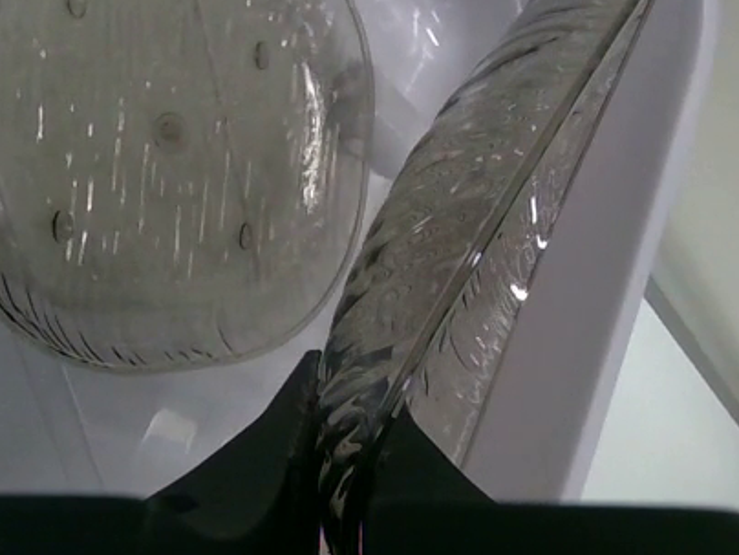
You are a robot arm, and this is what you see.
[request] What is the distance between the camera and point (127, 425)? Answer in a sentence.
[reply] Point (127, 425) sits 22.8 centimeters from the camera.
[request] Could you estimate how far point (138, 99) is from the camera? Answer in a sentence.
[reply] From where the picture was taken, point (138, 99) is about 21.9 centimeters away.
[request] Estimate how far from the lens point (551, 264) is. Answer in a sentence.
[reply] The depth at point (551, 264) is 25.9 centimeters.
[request] In three-dimensional space, how far apart are point (540, 339) and point (271, 489)? Answer in a sentence.
[reply] The estimated distance from point (271, 489) to point (540, 339) is 18.3 centimeters.
